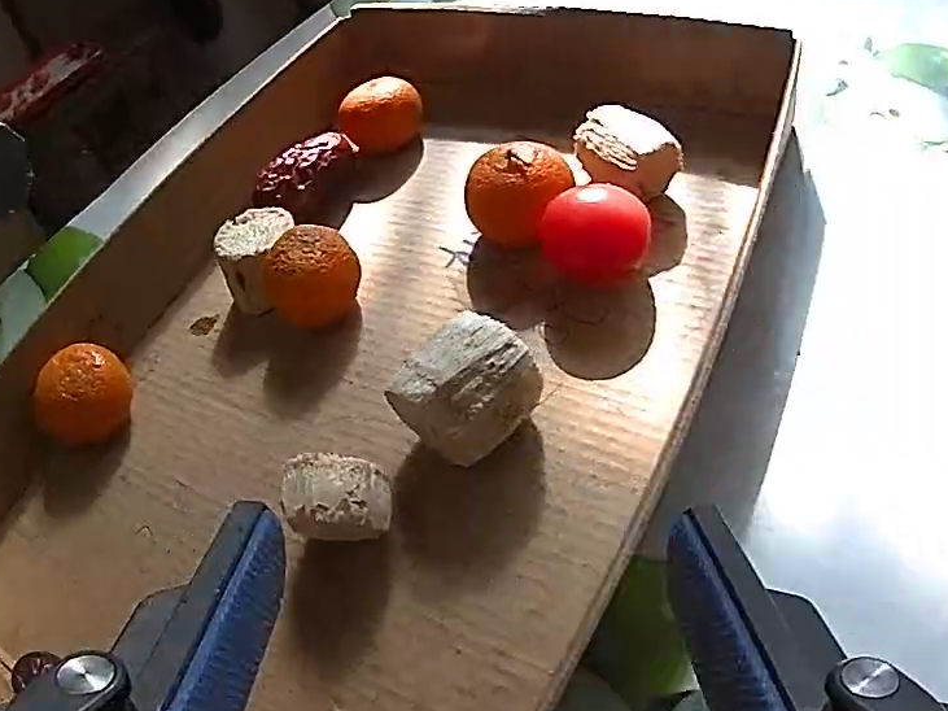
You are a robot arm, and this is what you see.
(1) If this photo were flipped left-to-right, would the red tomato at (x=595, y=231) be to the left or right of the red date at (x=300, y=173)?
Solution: Left
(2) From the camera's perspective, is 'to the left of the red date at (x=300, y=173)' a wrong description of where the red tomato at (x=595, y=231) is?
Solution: Yes
